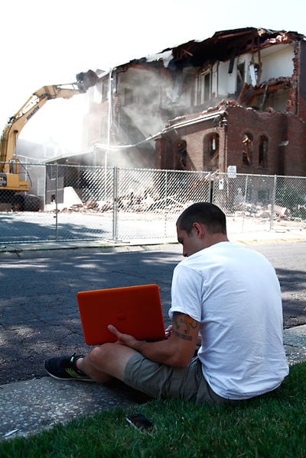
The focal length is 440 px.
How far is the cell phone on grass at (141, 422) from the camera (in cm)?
218.7
